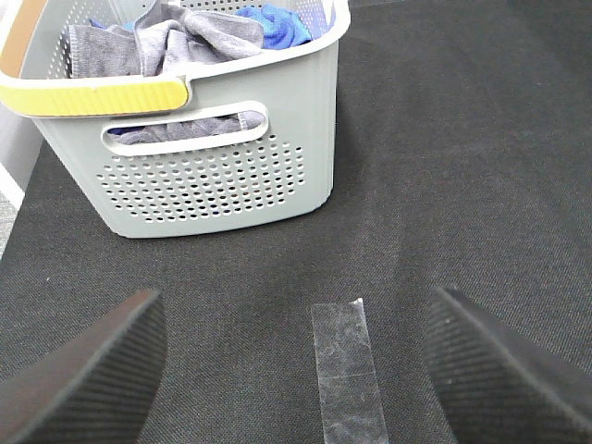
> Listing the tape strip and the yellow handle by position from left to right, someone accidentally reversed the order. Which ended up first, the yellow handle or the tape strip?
the tape strip
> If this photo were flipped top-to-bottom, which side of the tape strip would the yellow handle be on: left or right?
left
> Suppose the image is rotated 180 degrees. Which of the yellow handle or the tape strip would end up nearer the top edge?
the tape strip
